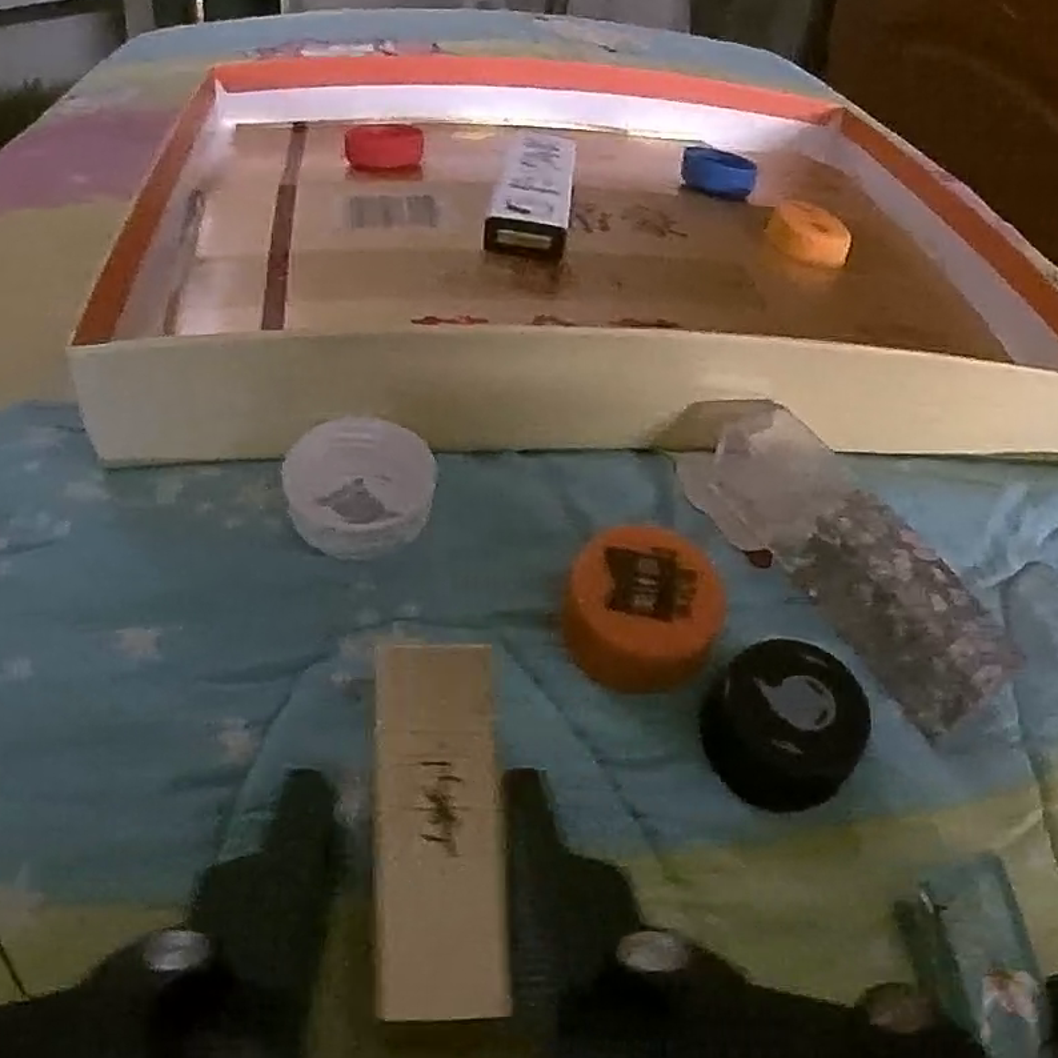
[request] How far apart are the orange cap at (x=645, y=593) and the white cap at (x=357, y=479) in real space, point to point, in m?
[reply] Roughly 0.060 metres.
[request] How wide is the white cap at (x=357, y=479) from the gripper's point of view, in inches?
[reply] Roughly 1.2 inches.
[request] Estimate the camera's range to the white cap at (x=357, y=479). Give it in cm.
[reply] Roughly 16.0 centimetres.
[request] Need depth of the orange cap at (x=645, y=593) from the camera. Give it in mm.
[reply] Roughly 141 millimetres.
